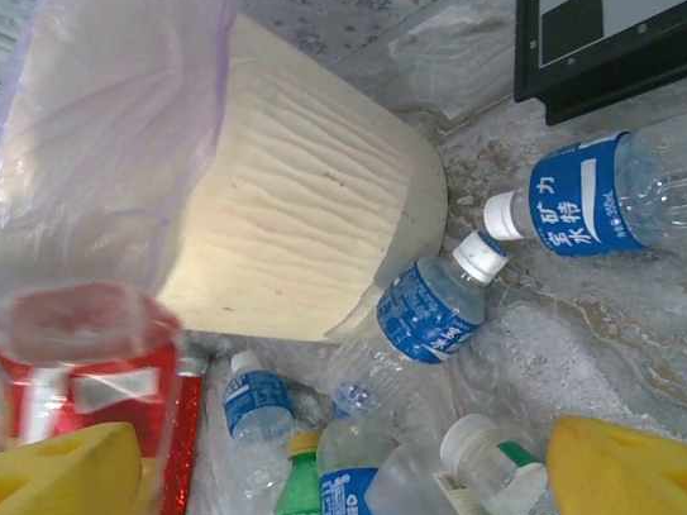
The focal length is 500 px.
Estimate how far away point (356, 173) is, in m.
0.34
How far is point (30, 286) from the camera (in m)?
0.25
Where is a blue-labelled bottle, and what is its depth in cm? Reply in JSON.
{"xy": [429, 313], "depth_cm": 31.8}
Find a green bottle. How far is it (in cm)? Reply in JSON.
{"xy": [296, 513], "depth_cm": 37.5}
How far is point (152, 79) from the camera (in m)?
0.24
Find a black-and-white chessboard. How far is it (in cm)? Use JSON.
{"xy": [614, 25], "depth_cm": 28.1}
